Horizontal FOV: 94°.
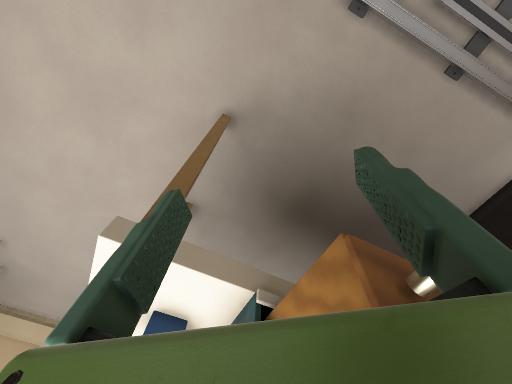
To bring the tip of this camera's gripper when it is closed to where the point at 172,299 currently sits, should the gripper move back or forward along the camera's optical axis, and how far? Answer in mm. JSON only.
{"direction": "forward", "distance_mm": 172}

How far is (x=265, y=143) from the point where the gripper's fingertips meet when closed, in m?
0.889

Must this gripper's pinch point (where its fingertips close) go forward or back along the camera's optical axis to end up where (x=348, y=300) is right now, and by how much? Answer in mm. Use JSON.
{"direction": "forward", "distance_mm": 28}

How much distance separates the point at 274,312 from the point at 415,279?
16.0 centimetres

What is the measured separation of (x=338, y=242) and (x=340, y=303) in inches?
2.08

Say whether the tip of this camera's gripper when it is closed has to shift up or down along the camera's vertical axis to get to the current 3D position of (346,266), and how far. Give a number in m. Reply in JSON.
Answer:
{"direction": "down", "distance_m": 0.063}

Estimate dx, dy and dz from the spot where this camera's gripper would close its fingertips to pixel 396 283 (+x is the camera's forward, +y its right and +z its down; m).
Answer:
(0.028, 0.096, 0.070)

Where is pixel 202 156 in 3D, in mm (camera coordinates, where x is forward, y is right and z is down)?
(581, -129, -86)

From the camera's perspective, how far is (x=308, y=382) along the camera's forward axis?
0.036 m

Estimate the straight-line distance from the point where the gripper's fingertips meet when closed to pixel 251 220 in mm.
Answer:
1080

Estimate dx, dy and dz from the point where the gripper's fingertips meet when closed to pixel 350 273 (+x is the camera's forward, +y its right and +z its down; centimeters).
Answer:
(3.8, 6.7, 6.6)

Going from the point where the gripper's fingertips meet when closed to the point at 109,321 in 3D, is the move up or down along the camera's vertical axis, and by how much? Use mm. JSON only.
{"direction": "down", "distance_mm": 49}

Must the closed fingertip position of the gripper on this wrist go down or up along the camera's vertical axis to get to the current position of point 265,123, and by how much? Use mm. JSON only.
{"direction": "up", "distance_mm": 273}

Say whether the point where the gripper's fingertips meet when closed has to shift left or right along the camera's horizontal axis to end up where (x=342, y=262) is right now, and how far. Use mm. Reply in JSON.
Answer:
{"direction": "right", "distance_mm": 66}

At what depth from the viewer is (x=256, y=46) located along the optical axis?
839 mm

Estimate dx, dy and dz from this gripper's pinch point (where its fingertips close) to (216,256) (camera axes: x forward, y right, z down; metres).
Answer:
(0.176, -0.059, 0.090)

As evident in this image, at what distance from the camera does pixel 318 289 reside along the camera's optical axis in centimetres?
21.3

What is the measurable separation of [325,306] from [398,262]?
0.238 ft

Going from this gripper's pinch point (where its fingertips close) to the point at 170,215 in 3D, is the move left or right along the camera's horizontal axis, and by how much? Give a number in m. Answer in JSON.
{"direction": "left", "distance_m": 0.053}

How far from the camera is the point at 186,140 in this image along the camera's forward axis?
1021 mm
